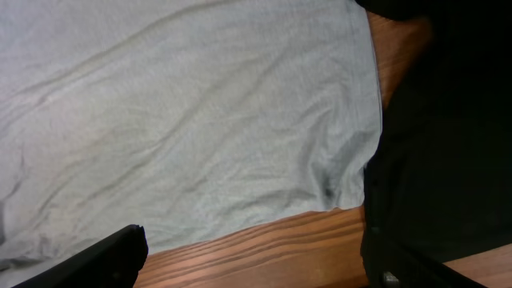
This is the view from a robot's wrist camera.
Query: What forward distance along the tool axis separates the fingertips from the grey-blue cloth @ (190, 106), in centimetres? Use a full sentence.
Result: Only counting the approach direction, the grey-blue cloth @ (190, 106) is forward of the fingertip plane by 21.4 centimetres.
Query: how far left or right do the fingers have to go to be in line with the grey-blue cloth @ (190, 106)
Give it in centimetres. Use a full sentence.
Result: Seen from the wrist camera, the grey-blue cloth @ (190, 106) is offset from the fingertips by 7.3 centimetres to the left.
